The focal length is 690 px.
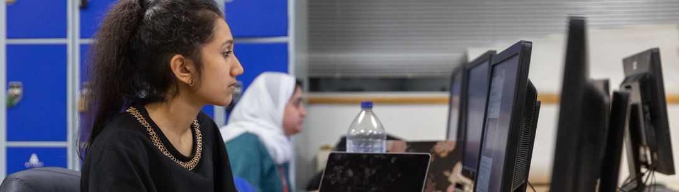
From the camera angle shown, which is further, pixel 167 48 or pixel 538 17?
pixel 538 17

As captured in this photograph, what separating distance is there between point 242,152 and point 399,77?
5.20 ft

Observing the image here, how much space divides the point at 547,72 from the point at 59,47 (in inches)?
98.8

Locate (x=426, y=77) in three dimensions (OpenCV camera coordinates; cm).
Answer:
(51, -11, 399)

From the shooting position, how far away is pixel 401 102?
3.95m

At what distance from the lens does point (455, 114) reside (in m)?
2.37

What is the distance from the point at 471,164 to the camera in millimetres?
1741

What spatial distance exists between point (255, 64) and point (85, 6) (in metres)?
0.88

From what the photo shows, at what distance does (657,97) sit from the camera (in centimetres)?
169

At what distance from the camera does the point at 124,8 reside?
1205 mm

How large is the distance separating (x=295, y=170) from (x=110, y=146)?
100 inches

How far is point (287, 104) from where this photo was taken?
296cm

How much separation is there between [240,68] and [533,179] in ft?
3.41

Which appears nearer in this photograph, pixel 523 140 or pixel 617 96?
pixel 523 140

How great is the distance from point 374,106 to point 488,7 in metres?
0.85

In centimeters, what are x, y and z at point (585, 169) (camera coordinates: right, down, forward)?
(42, 13, 117)

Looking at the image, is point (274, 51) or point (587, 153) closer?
point (587, 153)

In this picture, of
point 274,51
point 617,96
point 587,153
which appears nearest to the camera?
point 587,153

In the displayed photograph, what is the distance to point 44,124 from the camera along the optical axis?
135 inches

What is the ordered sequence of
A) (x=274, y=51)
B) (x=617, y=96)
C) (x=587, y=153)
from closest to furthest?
(x=587, y=153) → (x=617, y=96) → (x=274, y=51)

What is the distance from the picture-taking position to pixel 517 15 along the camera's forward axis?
3.87 metres

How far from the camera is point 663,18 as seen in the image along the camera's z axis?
3.79 meters

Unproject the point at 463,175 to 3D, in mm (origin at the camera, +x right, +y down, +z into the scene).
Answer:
(340, 218, 1888)
